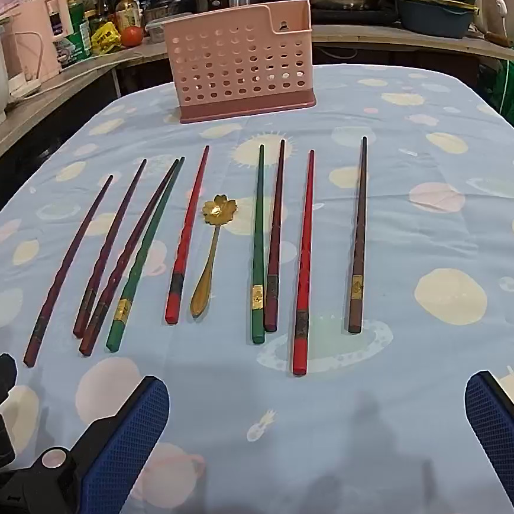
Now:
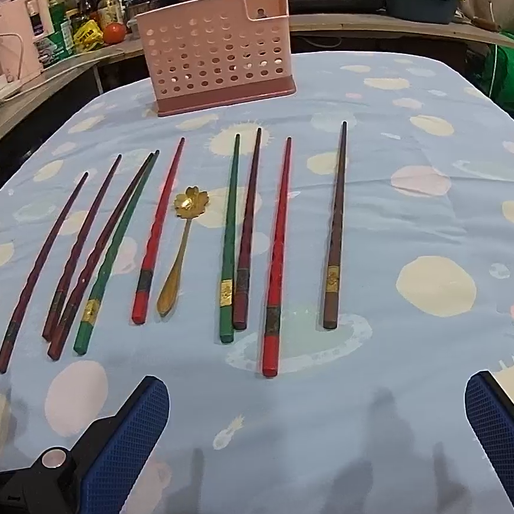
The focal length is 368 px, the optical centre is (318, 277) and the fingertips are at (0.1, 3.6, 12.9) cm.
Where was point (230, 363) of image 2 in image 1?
[261, 362]
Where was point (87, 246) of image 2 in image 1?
[117, 247]
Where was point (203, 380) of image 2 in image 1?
[233, 378]
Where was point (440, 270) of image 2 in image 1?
[455, 282]
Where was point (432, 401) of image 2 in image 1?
[444, 403]
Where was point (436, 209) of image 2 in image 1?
[451, 225]
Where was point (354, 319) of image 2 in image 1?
[376, 324]
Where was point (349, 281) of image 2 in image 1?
[371, 289]
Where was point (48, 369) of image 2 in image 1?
[79, 364]
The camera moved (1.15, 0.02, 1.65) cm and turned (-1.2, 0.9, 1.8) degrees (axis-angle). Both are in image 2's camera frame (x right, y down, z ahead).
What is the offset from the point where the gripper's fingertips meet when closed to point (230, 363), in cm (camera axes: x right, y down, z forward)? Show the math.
In image 1: (261, 362)
Lens distortion: too large to triangulate
Estimated depth ≈ 17.9 cm
Right of the camera ≈ -4.5 cm
Down from the camera ≈ 4.4 cm
Offset = (right, down, depth) − fingertips = (-4.5, 4.4, 17.9) − (0.1, 3.6, 12.9) = (-4.6, 0.8, 5.0) cm
If I closed now, would that point be between the fingertips? no
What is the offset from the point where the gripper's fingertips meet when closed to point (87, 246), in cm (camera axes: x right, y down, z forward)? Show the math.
In image 1: (117, 247)
Lens distortion: too large to triangulate
Estimated depth ≈ 24.9 cm
Right of the camera ≈ -18.3 cm
Down from the camera ≈ -2.5 cm
Offset = (right, down, depth) − fingertips = (-18.3, -2.5, 24.9) − (0.1, 3.6, 12.9) = (-18.4, -6.1, 12.0) cm
If I closed now, would that point be between the fingertips? no
